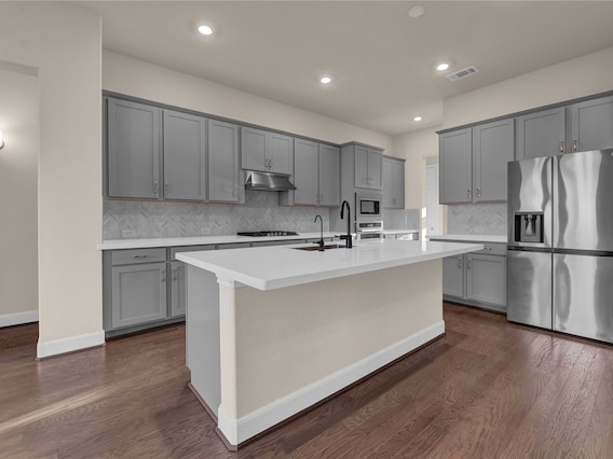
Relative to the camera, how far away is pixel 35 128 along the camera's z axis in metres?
3.27

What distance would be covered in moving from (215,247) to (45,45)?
89.5 inches

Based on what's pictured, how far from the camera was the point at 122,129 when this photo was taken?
10.5 feet

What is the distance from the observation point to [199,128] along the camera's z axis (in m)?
3.76

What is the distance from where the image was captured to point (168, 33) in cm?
303

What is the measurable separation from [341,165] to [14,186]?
4.40 m

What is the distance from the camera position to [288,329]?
5.88 ft

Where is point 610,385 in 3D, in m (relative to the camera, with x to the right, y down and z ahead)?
(2.07, 1.07, 2.23)

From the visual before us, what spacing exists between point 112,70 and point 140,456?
11.9ft

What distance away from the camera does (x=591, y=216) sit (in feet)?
10.0

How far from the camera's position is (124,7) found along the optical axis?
264 centimetres

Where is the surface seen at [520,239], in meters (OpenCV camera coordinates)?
(2.32, 0.11, 3.51)

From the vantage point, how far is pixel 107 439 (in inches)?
62.5

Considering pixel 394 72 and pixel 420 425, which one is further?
pixel 394 72

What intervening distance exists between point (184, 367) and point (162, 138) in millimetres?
2459

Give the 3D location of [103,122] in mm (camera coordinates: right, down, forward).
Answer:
(-2061, -1084, 3084)

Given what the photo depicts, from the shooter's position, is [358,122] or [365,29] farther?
[358,122]

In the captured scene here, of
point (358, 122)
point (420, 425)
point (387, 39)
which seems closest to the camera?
point (420, 425)

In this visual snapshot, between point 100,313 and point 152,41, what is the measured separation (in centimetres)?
273

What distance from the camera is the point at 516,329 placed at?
3.36 m

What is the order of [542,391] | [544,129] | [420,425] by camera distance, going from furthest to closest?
1. [544,129]
2. [542,391]
3. [420,425]

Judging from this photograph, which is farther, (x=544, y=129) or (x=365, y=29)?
(x=544, y=129)

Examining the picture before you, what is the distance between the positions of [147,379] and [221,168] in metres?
2.57
